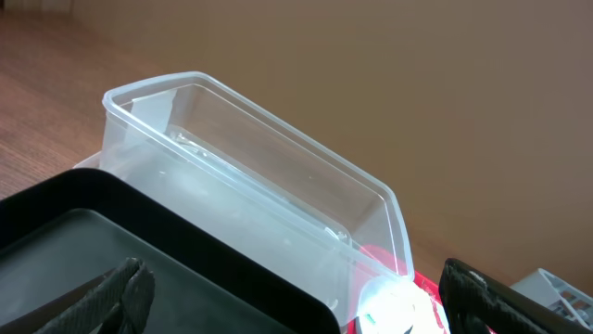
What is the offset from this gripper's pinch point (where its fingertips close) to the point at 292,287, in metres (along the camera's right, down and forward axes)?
(-0.004, 0.074, 0.177)

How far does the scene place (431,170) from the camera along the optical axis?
59.7 centimetres

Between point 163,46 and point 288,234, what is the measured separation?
0.514 m

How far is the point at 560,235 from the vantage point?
0.606m

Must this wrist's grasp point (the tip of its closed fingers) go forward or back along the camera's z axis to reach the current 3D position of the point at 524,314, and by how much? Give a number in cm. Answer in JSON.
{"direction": "back", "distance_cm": 3.4}

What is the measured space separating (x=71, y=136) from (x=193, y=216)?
195 mm

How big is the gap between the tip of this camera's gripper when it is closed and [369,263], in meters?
0.181

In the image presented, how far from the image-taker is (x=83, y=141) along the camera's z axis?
0.347 m

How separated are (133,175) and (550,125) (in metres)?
0.654

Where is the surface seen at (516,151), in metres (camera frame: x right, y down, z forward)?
(0.406, -0.030, 0.554)

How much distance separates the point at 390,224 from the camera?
13.77 inches

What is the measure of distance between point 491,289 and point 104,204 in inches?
11.93

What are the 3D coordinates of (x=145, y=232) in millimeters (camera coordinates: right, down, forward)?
(-141, 59, 276)

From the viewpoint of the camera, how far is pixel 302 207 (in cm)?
44.8

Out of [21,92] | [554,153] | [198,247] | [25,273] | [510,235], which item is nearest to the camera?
[25,273]

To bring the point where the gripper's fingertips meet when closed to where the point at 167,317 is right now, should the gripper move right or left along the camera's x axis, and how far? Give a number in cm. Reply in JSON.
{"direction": "left", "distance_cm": 10.2}

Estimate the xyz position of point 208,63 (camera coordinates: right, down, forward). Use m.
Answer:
(-0.175, -0.205, 0.590)

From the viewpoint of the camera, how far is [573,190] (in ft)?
1.853

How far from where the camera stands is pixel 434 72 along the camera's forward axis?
524 millimetres

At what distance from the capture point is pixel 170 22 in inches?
22.45

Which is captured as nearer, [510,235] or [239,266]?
[239,266]

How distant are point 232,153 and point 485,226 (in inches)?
21.38

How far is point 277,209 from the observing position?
25.1cm

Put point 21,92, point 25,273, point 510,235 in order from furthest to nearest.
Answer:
1. point 510,235
2. point 21,92
3. point 25,273

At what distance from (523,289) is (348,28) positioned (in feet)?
1.745

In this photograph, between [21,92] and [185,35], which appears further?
[185,35]

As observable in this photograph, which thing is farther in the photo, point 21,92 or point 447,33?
point 447,33
